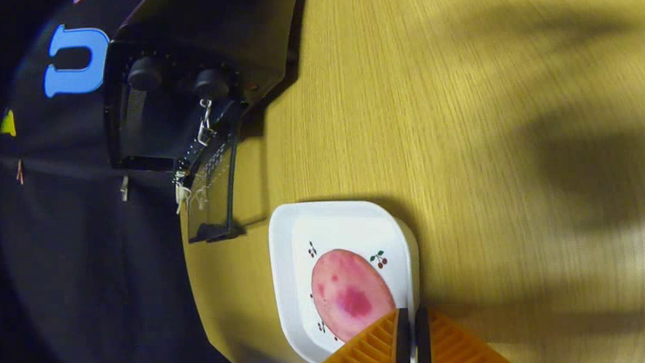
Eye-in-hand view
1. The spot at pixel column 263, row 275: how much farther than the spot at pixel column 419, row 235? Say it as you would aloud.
fifteen centimetres
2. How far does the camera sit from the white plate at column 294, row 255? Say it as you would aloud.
twenty-three centimetres
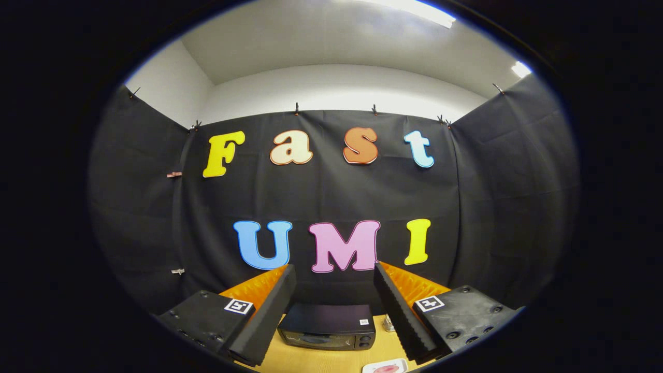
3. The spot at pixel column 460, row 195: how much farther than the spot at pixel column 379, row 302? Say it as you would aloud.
sixteen centimetres
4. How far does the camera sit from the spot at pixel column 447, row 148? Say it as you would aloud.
eighty-nine centimetres
